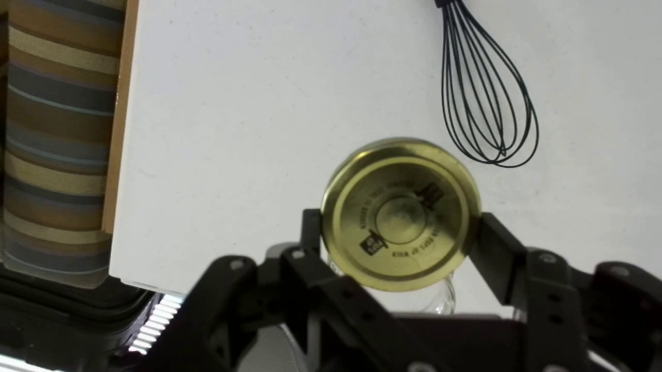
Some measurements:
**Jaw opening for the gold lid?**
0.06 metres

